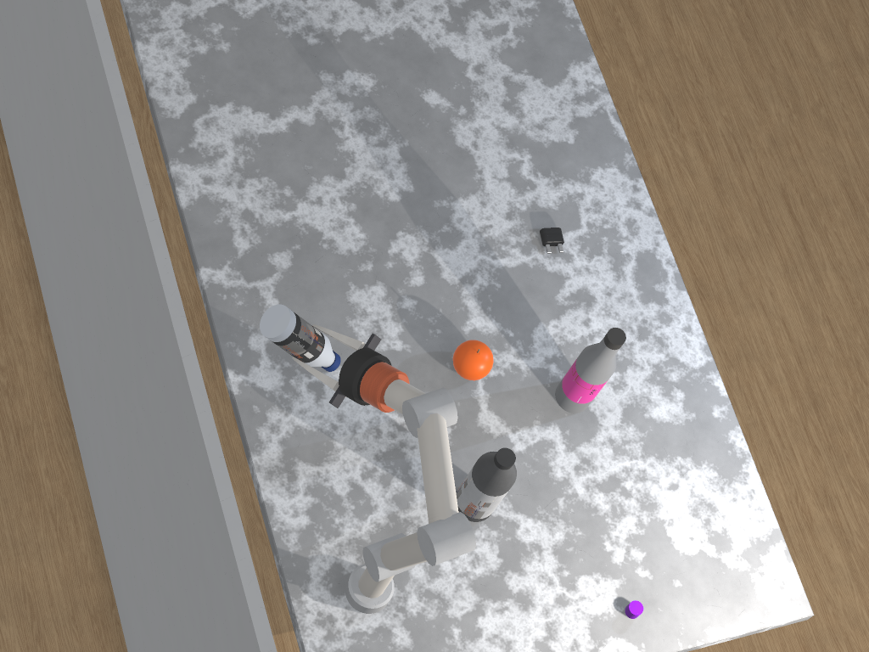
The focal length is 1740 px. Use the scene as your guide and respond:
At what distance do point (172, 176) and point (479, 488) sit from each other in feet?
2.440

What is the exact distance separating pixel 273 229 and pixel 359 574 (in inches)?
23.96

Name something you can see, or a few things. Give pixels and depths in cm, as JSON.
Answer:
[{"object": "cap", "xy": [634, 609], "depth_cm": 268.6}]

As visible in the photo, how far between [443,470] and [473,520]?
1.436 feet

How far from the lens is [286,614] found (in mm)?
3487

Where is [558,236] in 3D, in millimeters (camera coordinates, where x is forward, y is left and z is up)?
(2956, -211, 152)

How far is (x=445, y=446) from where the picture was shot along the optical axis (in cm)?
232.0

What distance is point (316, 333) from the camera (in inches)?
99.37

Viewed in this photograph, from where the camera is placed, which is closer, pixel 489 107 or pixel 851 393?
pixel 489 107

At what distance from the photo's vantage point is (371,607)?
8.470ft

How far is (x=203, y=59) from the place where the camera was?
297.2 centimetres

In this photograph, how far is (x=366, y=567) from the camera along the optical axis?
260.4 cm

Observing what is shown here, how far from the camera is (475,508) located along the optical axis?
2.663 meters

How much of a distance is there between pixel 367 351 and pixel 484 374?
0.386 m

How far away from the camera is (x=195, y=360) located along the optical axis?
2300mm

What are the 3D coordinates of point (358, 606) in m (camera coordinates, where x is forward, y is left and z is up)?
(2.589, 0.113, -0.417)

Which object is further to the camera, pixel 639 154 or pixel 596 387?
pixel 639 154

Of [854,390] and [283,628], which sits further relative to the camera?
[854,390]
